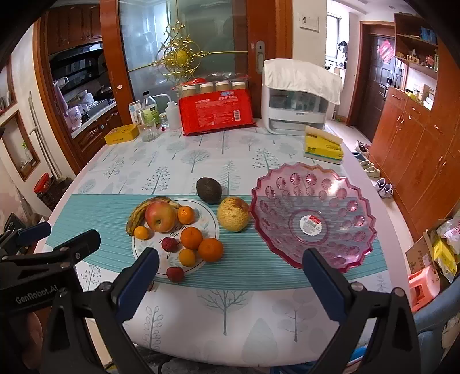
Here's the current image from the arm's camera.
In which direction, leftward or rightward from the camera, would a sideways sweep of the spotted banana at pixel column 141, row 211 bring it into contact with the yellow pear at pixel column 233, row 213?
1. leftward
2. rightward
2. rightward
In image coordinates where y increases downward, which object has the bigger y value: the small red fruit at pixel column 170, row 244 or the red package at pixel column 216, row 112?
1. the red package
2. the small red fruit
2. the small red fruit
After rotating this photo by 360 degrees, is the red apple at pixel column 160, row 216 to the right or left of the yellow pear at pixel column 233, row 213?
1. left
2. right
1. left
